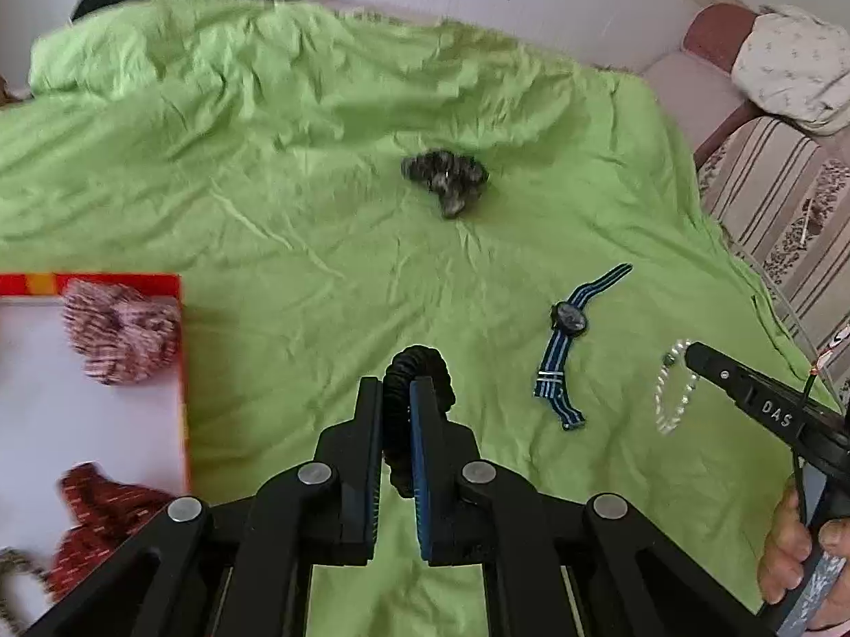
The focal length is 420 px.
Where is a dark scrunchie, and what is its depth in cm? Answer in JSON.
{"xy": [447, 176], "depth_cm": 46.0}
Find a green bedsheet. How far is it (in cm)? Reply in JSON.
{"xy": [291, 234], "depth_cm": 39.2}
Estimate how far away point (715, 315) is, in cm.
45.6
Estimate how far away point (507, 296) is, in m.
0.41
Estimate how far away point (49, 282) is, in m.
0.24
